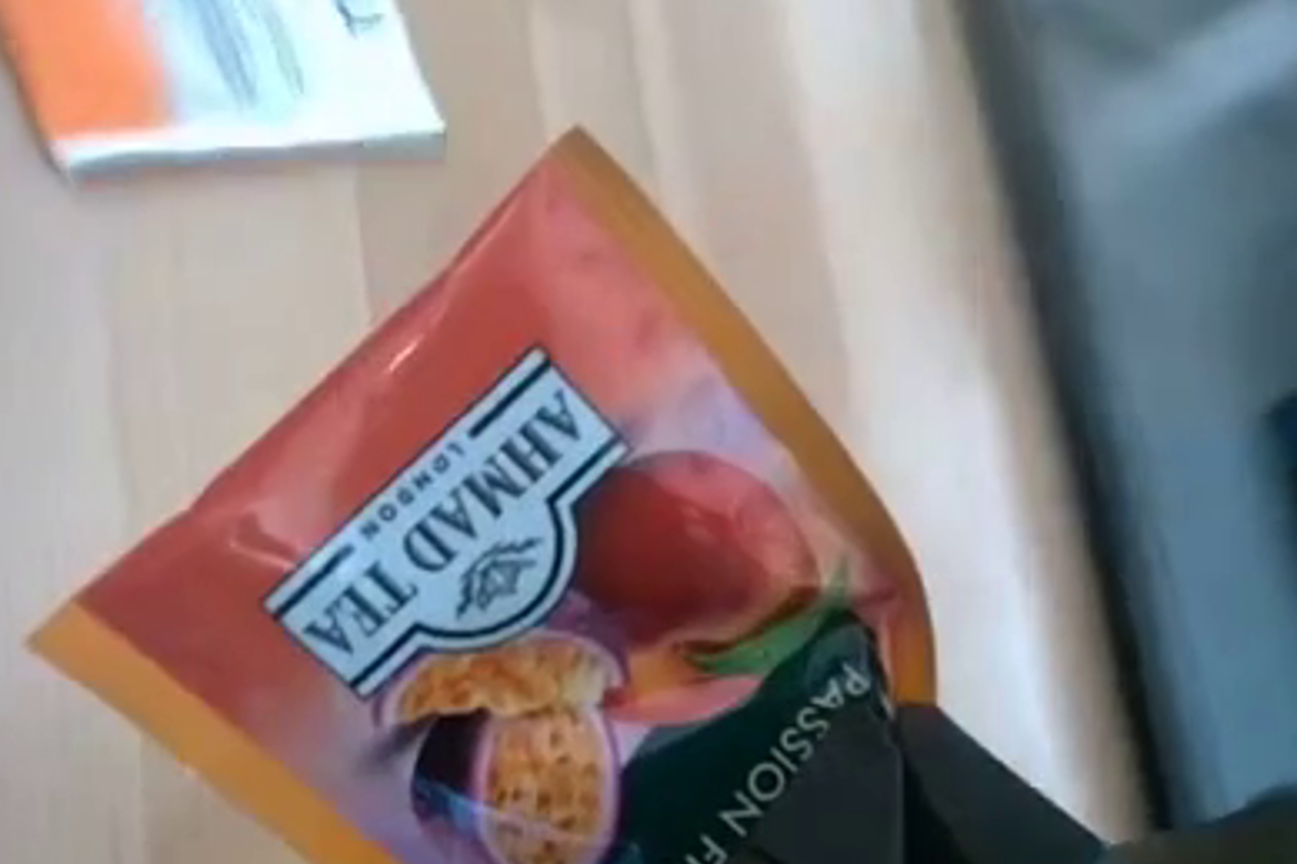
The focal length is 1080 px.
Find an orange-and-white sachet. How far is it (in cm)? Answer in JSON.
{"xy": [215, 55], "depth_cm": 20.8}
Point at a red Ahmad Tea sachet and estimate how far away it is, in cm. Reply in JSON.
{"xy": [498, 622], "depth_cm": 10.2}
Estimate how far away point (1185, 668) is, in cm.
43.6
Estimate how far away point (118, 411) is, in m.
0.18
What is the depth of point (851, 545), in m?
0.11
